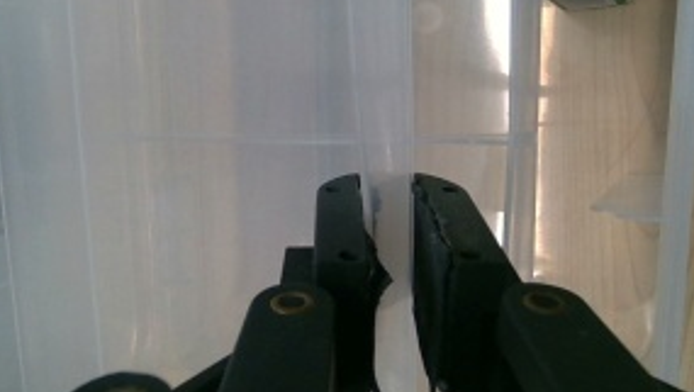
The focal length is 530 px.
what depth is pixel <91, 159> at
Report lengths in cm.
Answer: Approximately 24.2cm
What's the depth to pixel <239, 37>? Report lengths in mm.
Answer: Approximately 199mm
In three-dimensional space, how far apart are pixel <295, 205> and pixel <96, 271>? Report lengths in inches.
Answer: Approximately 4.8in
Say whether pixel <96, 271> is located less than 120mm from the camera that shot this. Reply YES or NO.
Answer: NO
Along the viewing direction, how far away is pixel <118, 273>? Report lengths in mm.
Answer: Approximately 247mm
